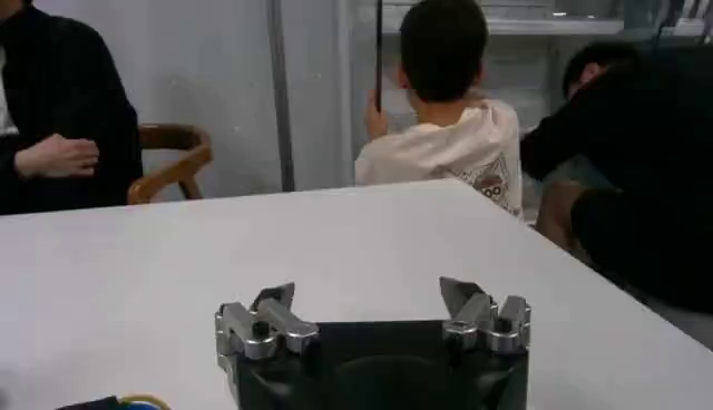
Query: Compute the depth of point column 187, row 245 in camera coordinates. (in cm) Round it. Leave out the unit.
Result: 47
Query: At what distance from the camera does point column 270, row 139 appear? (in cm) Round it. Leave out the unit.
Result: 182
Query: Need depth of point column 117, row 262 from the camera. (in cm) Round it. Leave out the unit.
Result: 43
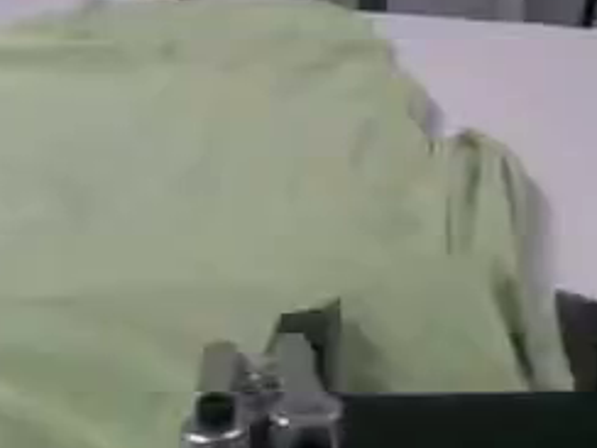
Query: Compute the depth of point column 358, row 99 in camera coordinates. (in cm) Round it. Leave out the unit.
Result: 42
Query: At what distance from the camera does point column 297, row 55 appear? (in cm) Round it. Leave out the unit.
Result: 47
Query: Need depth of point column 527, row 69 from the camera. (in cm) Round it. Leave out the unit.
Result: 47
